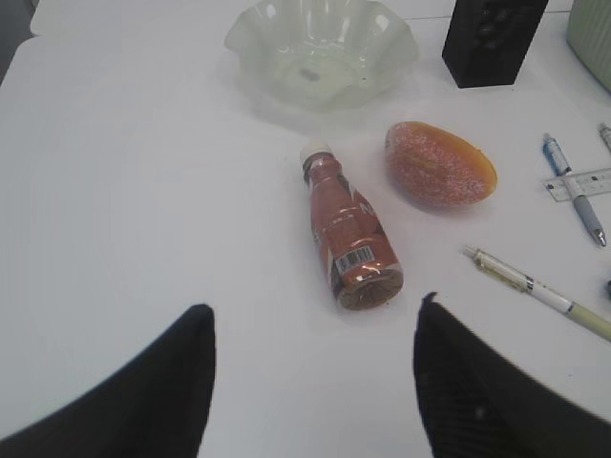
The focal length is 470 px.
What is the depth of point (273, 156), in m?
0.49
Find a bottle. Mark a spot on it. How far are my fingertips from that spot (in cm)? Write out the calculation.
Where the fingertips would meet: at (314, 337), depth ≈ 12.0 cm
Bottle: at (350, 230), depth ≈ 36.8 cm
Forward = object depth - fingertip depth = 36.8 - 12.0 = 24.8 cm
Right of the fingertips ≈ 3.3 cm
Down from the fingertips ≈ -1.8 cm
Straight-line distance = √(forward² + right² + down²) = √(24.8² + 3.3² + (-1.8)²) = 25.1 cm
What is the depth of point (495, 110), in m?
0.55
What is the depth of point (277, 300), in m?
0.39
